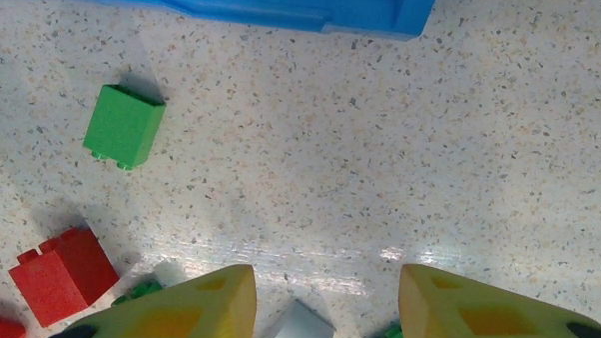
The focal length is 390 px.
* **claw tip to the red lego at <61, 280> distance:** 19.5 centimeters
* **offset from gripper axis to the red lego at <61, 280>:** Left by 14.6 centimeters / down by 9.4 centimeters
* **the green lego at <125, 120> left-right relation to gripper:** Left
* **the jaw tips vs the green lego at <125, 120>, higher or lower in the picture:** Lower
